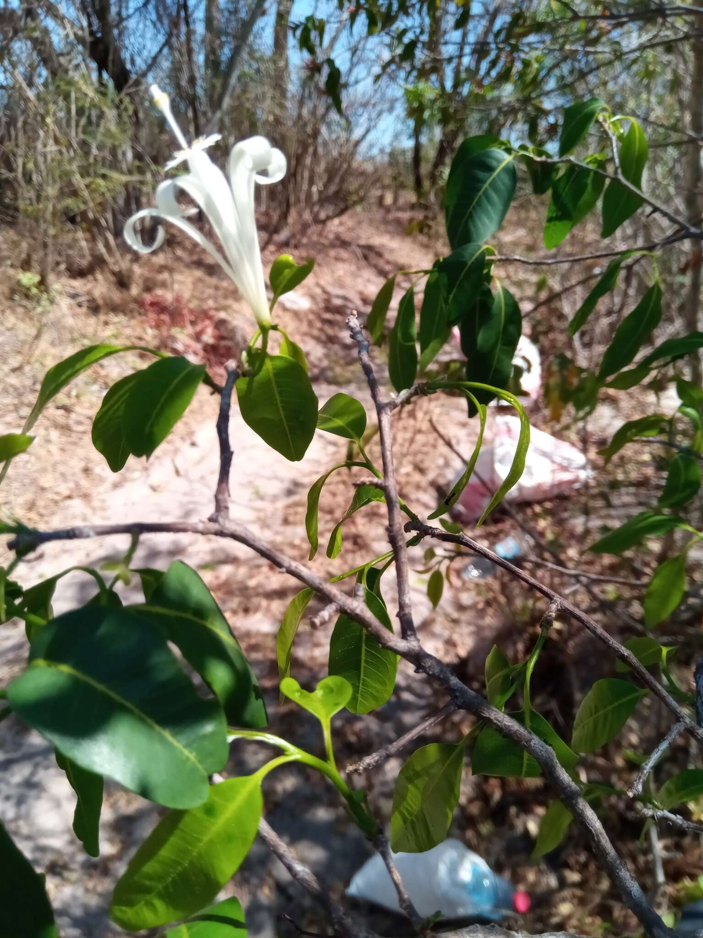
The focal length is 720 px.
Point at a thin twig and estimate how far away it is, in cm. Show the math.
Position in the image: (401, 741)
Edge pixels: (347, 771), (456, 706)
Size in pixels = sqrt((456 - 347)**2 + (771 - 706)**2) = 127 px
Actual size ~ 5.4 cm
Distance = focal length * actual size / size in pixels = 720 * 5.4 / 127 = 30.6 cm
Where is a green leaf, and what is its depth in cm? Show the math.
Position in the image: (122, 705)
Edge pixels: (35, 637), (206, 776)
Size in pixels = sqrt((206 - 35)**2 + (776 - 637)**2) = 220 px
Actual size ~ 7.9 cm
Distance = focal length * actual size / size in pixels = 720 * 7.9 / 220 = 25.9 cm
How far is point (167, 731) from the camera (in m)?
0.260
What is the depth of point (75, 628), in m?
0.266
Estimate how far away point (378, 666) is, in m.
0.375
